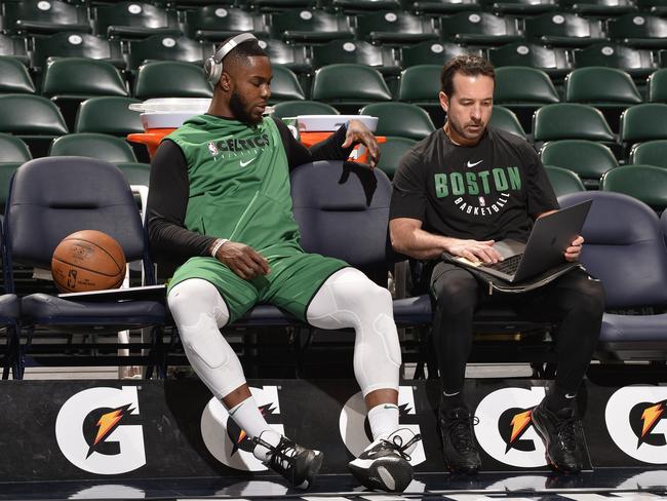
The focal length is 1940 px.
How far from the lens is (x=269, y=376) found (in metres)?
7.76

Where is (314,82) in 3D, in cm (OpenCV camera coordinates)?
(-13, -114, 1318)

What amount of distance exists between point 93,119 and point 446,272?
5510 millimetres

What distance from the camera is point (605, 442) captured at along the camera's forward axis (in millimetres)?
6472

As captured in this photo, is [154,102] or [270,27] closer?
[154,102]

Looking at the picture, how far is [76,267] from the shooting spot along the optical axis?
680 centimetres

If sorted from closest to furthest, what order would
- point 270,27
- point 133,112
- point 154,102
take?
point 154,102 → point 133,112 → point 270,27

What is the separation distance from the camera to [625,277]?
7.74 m

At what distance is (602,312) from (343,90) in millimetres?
7015

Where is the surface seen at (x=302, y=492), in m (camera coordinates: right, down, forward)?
(-0.09, 0.69, 5.55)

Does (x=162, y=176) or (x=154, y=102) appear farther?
(x=154, y=102)

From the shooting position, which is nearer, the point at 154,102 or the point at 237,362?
the point at 237,362

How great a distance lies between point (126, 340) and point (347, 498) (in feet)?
8.61

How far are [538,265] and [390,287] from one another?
238 centimetres

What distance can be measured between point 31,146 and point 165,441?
5.49m

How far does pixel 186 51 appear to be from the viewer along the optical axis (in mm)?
14026

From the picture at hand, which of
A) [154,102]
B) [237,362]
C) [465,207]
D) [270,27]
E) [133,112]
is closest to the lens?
[237,362]

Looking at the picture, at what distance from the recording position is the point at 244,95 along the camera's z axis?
6818 mm

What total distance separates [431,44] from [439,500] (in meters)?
9.92

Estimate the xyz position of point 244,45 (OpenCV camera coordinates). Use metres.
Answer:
(-0.31, -0.72, 6.81)

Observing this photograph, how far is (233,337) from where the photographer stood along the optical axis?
29.5ft

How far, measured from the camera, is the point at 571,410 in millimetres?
6187

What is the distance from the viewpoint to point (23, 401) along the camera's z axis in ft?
19.5
